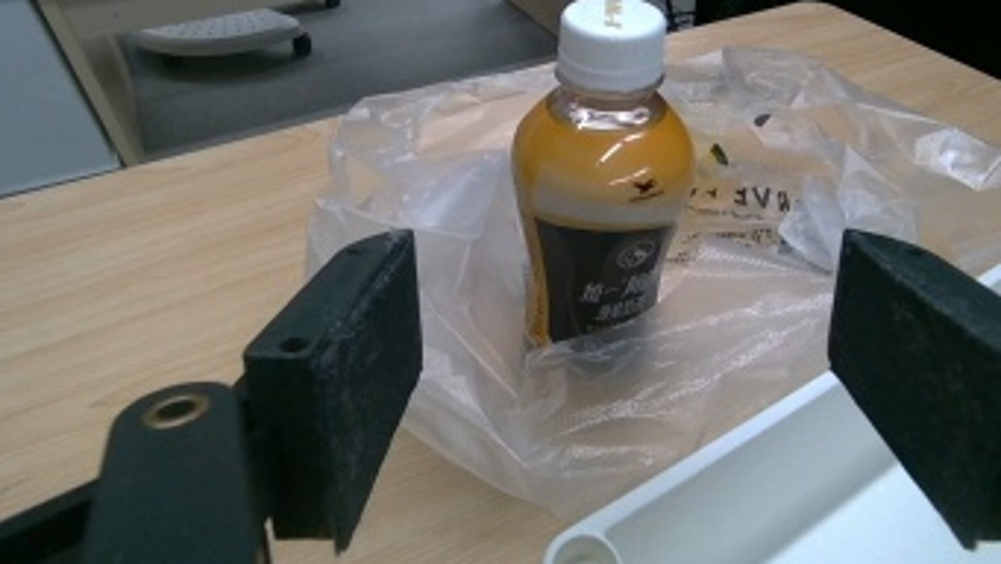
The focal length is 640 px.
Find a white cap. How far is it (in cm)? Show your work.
Location: (612, 36)
Edges: (559, 44), (661, 44)
Span in pixels = 661 - 559 = 102 px
Actual span ≈ 2.8 cm
Depth = focal length × actual span / span in pixels = 640 × 2.8 / 102 = 17.6 cm
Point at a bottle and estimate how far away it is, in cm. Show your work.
Location: (603, 168)
Edges: (516, 176), (691, 160)
Span in pixels = √((691 - 516)² + (176 - 160)²) = 176 px
Actual span ≈ 5.4 cm
Depth = focal length × actual span / span in pixels = 640 × 5.4 / 176 = 19.6 cm
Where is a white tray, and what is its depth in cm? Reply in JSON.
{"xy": [788, 506], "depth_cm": 22.2}
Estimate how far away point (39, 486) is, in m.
0.240
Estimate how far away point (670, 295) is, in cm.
19.1
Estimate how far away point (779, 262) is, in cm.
19.5
